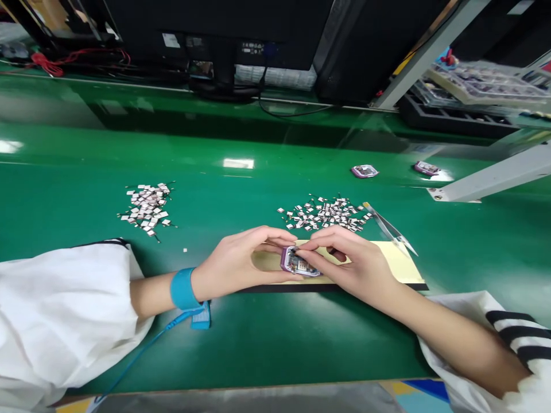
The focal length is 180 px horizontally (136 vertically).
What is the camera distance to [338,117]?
23.15 inches

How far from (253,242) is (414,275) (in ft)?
0.823

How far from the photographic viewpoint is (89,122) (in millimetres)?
555

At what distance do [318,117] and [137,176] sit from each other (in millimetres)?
680

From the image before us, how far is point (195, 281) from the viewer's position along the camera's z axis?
0.521ft

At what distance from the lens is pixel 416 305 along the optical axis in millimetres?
185

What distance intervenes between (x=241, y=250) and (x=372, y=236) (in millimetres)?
225

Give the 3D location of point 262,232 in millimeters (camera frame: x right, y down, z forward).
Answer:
(-14, 34, 172)

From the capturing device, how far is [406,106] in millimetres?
558

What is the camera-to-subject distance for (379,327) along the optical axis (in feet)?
0.701

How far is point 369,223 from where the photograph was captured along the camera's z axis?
307 mm

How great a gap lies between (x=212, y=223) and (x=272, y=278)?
13.2 cm

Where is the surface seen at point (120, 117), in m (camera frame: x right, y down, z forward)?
(-0.534, -0.407, 0.563)

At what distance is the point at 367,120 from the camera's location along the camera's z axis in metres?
0.619

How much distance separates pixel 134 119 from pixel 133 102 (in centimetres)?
6.7

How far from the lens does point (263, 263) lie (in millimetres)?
234

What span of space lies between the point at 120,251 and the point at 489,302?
0.395m

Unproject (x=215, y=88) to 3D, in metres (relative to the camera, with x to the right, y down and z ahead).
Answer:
(-0.172, -0.443, 0.499)
